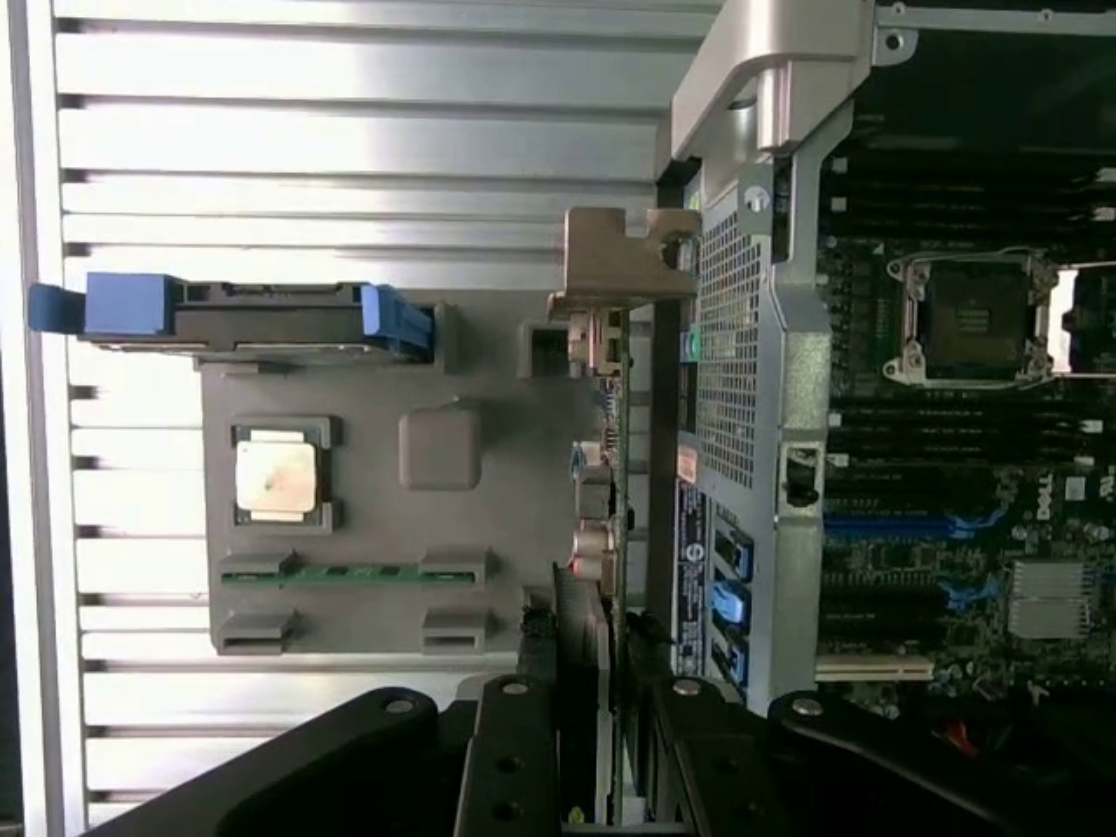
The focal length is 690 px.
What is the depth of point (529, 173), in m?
0.39
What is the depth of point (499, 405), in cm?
38.9
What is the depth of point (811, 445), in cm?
23.1
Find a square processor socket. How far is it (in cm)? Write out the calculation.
Location: (973, 309)
Edges: (902, 320), (1047, 320)
Apparent size = 1047 − 902 = 145 px
Real size ≈ 8.1 cm
Depth = focal length × real size / apparent size = 690 × 8.1 / 145 = 38.5 cm
